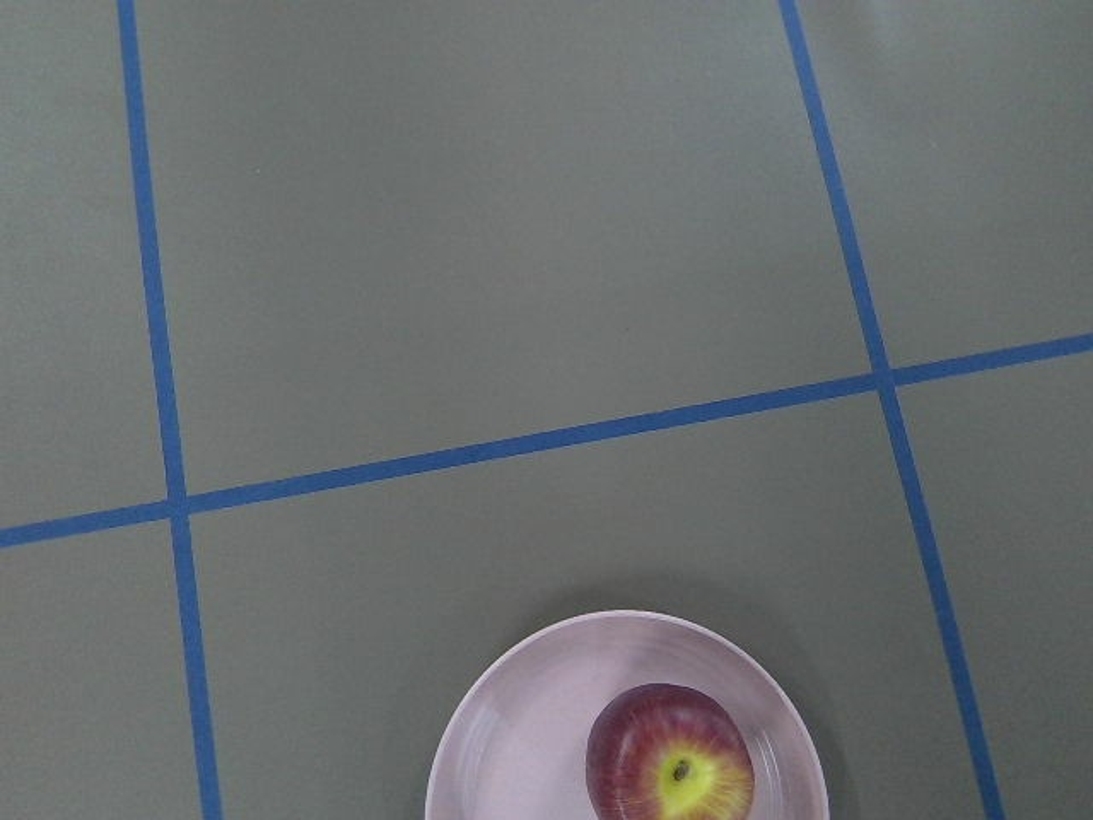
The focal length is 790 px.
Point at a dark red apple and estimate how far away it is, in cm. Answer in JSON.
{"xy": [666, 759], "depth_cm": 35.1}
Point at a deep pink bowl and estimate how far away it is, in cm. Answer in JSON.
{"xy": [509, 752], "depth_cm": 41.2}
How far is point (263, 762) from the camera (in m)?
0.414
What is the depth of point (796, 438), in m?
0.450
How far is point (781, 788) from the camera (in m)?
0.409
